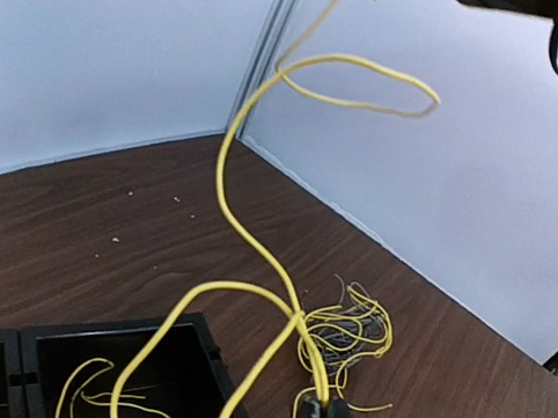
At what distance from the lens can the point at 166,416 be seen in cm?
25.1

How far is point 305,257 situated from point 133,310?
22.6 centimetres

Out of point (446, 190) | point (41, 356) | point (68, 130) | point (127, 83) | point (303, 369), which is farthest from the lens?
point (446, 190)

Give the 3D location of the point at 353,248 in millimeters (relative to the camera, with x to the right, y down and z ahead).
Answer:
(103, 55, 533)

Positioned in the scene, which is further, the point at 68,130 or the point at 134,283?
the point at 68,130

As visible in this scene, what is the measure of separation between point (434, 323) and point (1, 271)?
1.594ft

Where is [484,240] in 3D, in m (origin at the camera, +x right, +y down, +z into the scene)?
(0.305, 0.047, 0.524)

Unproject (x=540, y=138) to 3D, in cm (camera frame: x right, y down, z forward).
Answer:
(35.2, -9.8, 44.1)

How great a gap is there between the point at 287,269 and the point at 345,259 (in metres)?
0.10

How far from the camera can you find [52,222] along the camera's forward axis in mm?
367

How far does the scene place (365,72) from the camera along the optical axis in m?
0.58

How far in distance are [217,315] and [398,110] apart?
0.40 m

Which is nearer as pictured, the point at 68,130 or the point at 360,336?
the point at 360,336

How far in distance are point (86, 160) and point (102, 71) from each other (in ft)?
0.39

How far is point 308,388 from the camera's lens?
317 millimetres

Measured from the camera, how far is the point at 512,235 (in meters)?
0.50

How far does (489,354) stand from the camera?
433 mm

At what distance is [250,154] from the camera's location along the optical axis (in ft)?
2.15

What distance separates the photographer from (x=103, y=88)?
1.569ft

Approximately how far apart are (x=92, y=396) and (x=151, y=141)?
1.438 feet

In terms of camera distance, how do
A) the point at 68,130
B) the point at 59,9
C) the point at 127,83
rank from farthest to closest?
the point at 127,83
the point at 68,130
the point at 59,9

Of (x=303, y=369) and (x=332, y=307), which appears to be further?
(x=332, y=307)

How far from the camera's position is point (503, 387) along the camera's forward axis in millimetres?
389
